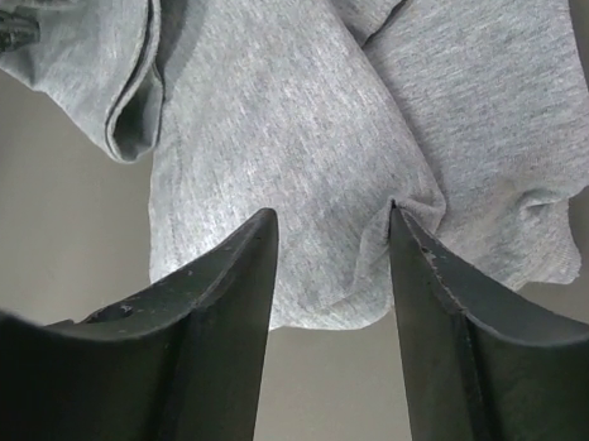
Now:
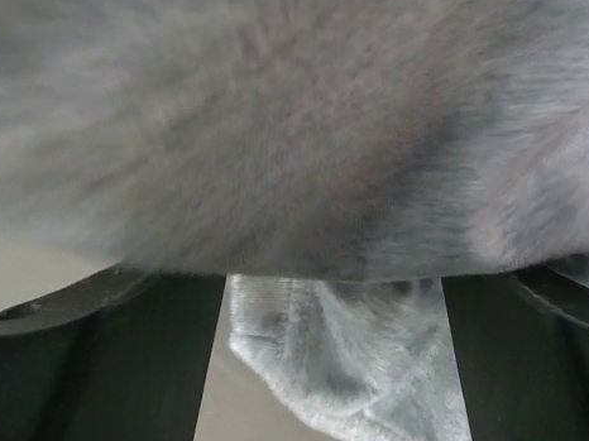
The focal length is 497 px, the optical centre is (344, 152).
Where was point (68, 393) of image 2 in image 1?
on the gripper
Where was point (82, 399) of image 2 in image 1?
on the gripper
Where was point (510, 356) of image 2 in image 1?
on the gripper
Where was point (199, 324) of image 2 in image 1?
on the gripper
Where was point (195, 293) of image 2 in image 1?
on the gripper
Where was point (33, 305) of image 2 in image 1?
on the gripper
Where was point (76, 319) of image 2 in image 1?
on the gripper
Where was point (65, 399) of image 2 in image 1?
on the gripper
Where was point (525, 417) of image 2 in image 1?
on the gripper
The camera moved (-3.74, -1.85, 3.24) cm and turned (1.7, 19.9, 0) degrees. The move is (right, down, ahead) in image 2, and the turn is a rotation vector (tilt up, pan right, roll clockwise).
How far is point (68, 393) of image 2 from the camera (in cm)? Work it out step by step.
Same point in image 1: it moves with the camera, so can't triangulate
Depth ≈ 6.0 cm
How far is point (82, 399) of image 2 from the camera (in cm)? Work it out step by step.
Same point in image 1: it moves with the camera, so can't triangulate
Depth ≈ 6.4 cm
